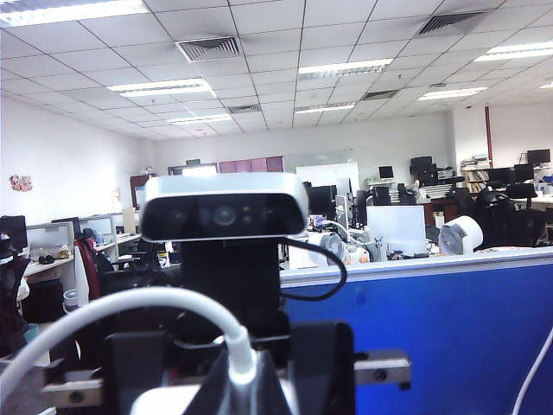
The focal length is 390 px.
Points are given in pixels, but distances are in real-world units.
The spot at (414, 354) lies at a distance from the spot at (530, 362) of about 18.5 centimeters.
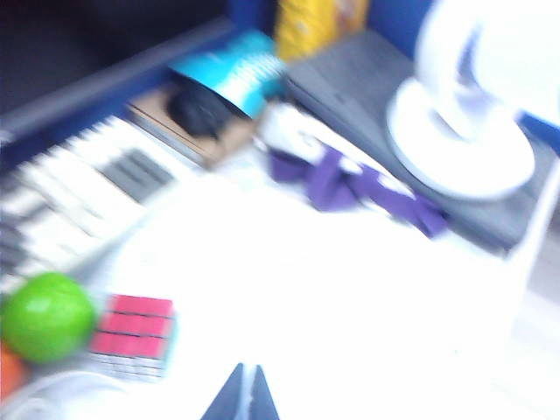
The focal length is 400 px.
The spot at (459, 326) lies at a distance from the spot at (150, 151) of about 43.0 centimeters.
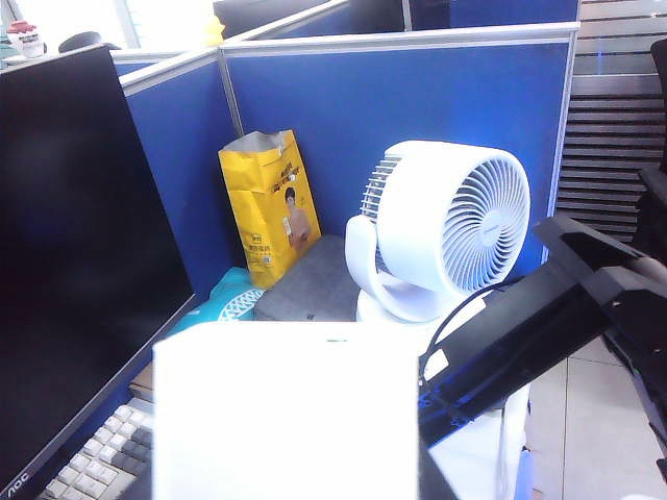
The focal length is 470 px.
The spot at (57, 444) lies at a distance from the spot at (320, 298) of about 42.1 centimeters.
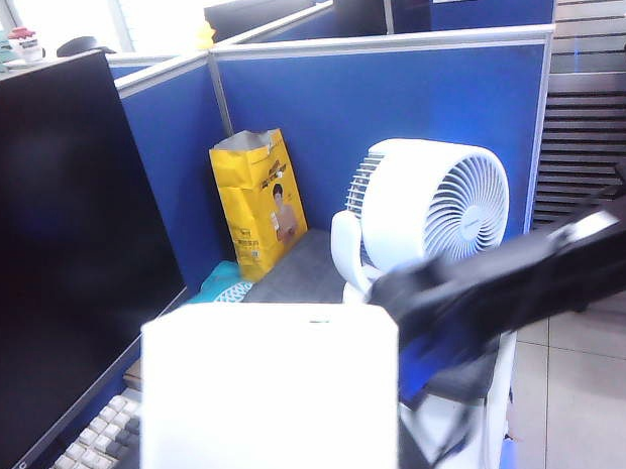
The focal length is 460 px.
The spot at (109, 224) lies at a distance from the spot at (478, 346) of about 46.1 centimeters.
